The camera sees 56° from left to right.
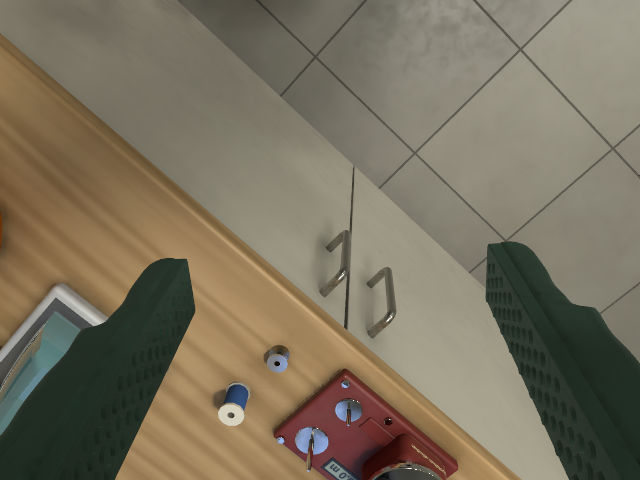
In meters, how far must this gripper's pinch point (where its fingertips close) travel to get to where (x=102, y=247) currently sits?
0.51

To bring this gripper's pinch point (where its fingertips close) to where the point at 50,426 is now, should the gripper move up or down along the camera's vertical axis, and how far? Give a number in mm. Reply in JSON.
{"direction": "down", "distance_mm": 20}

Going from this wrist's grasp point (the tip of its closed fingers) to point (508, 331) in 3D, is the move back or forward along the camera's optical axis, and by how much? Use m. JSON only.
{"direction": "back", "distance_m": 0.026}

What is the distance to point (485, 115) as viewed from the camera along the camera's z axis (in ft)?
4.70

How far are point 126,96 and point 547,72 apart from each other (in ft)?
3.37

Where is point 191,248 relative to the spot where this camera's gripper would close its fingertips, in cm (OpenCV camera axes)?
(-13.6, -0.2, 45.2)

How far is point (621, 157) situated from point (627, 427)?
1.53 meters

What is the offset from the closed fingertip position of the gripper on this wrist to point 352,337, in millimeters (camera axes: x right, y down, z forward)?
(31, 97, 499)

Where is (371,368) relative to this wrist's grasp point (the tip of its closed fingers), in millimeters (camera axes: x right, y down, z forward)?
(51, 129, 490)

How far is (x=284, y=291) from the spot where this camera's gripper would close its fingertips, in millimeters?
467

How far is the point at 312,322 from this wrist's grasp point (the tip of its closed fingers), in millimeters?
481

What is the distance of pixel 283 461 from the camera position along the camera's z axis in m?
0.71

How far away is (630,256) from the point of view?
153.7cm

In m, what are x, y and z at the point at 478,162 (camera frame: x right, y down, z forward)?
(0.385, -0.188, 1.475)

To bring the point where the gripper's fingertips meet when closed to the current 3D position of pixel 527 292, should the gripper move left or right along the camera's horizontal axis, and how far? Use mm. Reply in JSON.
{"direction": "right", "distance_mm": 41}

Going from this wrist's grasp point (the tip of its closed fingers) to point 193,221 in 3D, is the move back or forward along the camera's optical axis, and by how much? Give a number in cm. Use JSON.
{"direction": "forward", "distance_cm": 44.1}

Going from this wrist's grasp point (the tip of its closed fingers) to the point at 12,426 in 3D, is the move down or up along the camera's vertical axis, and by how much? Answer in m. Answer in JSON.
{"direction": "down", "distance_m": 0.021}

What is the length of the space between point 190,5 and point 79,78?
2.649ft

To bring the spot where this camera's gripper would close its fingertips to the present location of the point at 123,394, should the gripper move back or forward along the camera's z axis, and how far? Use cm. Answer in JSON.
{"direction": "back", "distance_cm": 4.9}

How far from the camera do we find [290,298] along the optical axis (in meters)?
0.63
